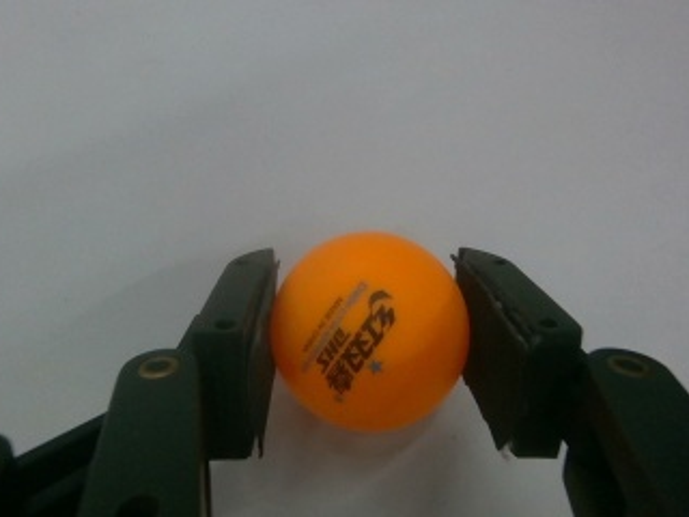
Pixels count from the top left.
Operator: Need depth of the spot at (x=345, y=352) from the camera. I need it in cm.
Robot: The depth is 7.9 centimeters.
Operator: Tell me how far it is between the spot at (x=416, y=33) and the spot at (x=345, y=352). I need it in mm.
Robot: That's roughly 152 millimeters.
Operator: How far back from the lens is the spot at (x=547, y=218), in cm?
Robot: 15.4 centimeters, roughly.
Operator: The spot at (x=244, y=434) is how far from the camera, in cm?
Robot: Close to 7.2 centimeters.
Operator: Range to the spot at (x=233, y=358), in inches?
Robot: 2.7 inches or so.
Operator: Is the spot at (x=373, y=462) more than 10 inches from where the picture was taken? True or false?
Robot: false
